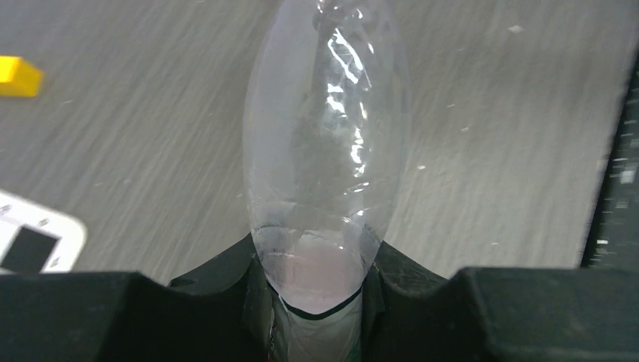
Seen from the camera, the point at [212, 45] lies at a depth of 11.8 in.
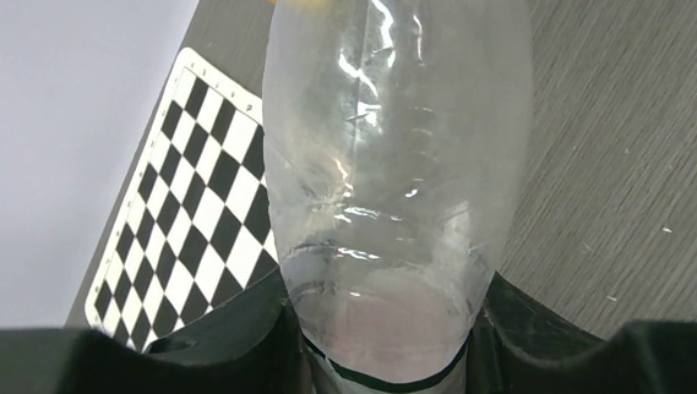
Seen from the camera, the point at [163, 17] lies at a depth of 23.5 in.
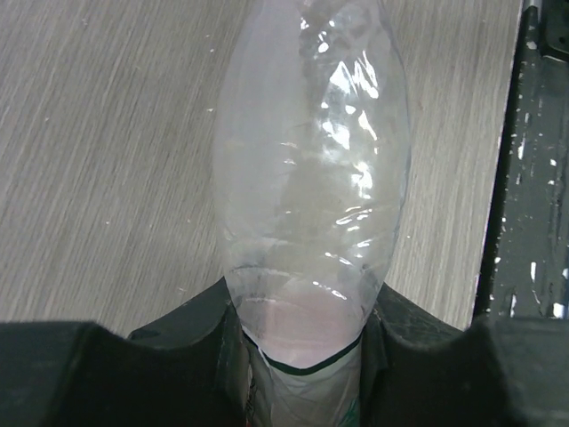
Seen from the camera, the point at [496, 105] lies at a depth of 11.5 in.
